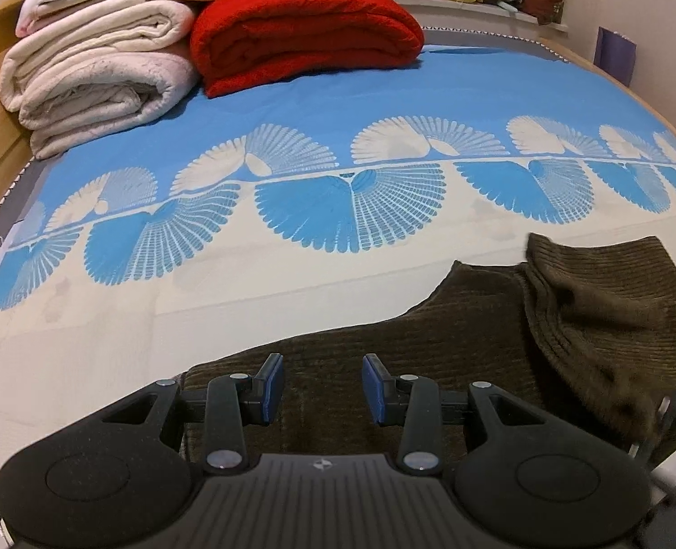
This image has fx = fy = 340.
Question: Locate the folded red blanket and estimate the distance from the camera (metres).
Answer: (307, 34), 0.628 metres

